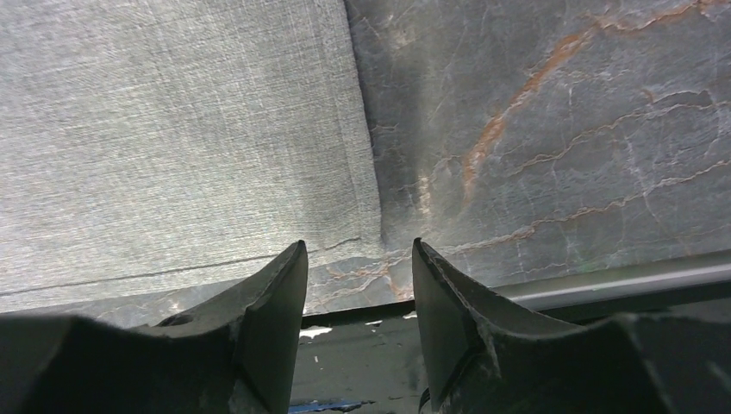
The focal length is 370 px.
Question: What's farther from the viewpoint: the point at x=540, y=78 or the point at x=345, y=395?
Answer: the point at x=345, y=395

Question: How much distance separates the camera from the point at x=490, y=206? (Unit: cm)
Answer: 16.6 cm

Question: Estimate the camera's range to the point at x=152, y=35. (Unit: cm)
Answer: 12.8 cm

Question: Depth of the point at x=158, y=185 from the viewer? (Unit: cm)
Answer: 15.5 cm

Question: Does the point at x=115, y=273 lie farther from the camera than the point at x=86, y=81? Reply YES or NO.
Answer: YES

